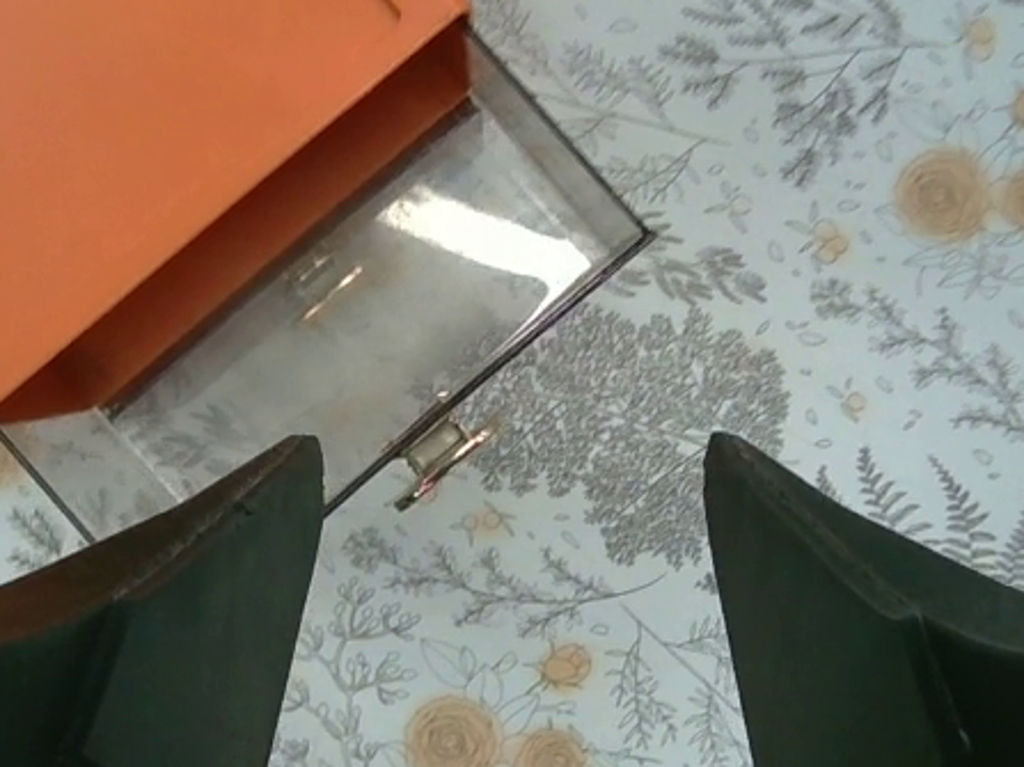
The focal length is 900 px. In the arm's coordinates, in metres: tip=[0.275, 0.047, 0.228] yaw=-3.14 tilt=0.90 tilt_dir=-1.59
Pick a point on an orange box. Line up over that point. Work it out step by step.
Orange box: at (115, 30)
Spot straight below the gripper: (505, 401)
Gap right in the picture ≈ -0.097 m
Gap up in the picture ≈ 0.096 m
Picture right, in the arm's axes = (cos(yaw), sin(yaw)) = (cos(-3.14), sin(-3.14)) = (-1.000, -0.002)
Picture up, in the arm's axes = (-sin(yaw), cos(yaw)) = (0.002, -1.000)
Move = gap right · picture right + gap up · picture up = -0.097 · (-1.000, -0.002) + 0.096 · (0.002, -1.000) = (0.097, -0.096) m
Target = tip + move = (0.275, 0.047) + (0.097, -0.096) = (0.372, -0.049) m
Distance to move = √(0.097² + (-0.096)²) = 0.136 m
Lined up already (within 0.02 m)? 0.136 ≥ 0.02, so no
